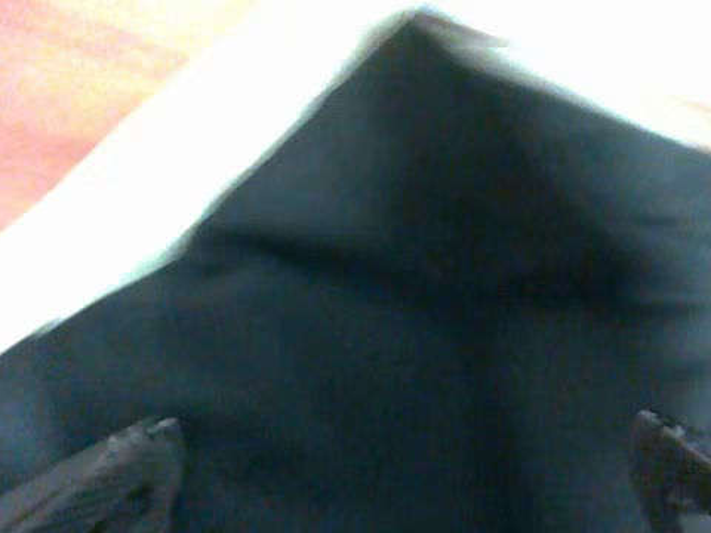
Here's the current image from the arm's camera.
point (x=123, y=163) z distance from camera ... 23.2 centimetres
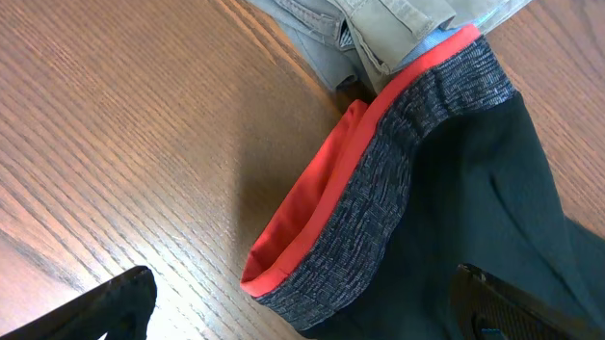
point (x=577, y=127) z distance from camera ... 26.3 centimetres
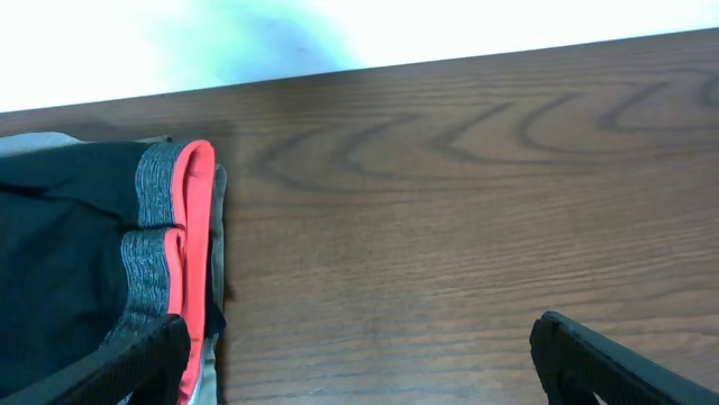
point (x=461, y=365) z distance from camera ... 34.5 centimetres
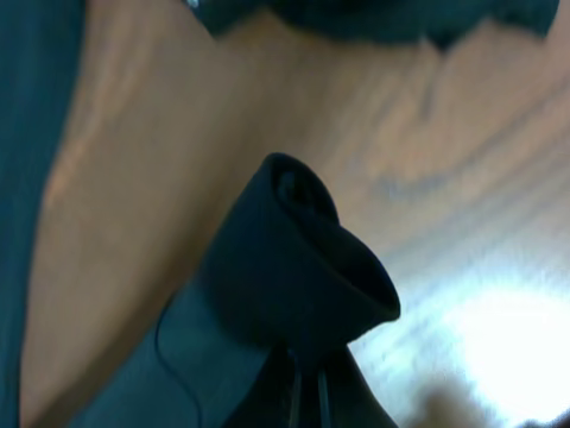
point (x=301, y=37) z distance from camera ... 24.8 centimetres
